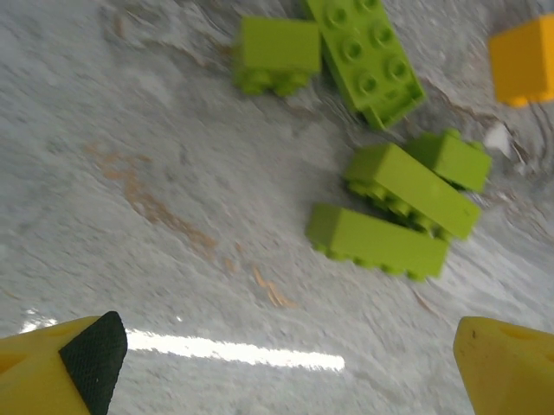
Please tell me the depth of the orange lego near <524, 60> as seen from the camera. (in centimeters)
18.5cm
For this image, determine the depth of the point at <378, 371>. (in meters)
0.201m
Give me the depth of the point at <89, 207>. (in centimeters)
14.7cm
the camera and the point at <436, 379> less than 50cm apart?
yes
